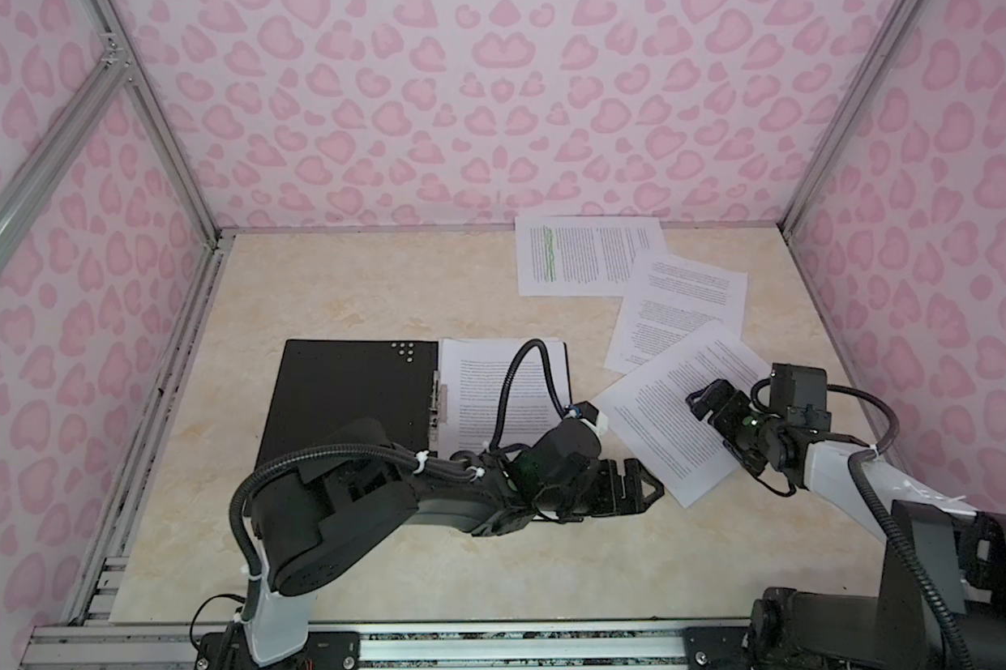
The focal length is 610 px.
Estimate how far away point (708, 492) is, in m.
0.89
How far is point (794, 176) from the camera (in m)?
1.19
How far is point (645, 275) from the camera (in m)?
1.15
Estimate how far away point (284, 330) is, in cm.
109.0
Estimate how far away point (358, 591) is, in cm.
81.1
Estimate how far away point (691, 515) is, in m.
0.87
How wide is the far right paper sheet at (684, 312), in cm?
22.1
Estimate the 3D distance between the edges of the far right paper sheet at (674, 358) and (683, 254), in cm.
23.7
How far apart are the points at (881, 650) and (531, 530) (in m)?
0.46
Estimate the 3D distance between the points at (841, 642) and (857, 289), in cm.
70.5
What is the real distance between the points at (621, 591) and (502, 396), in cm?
33.5
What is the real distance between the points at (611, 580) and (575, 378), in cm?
31.2
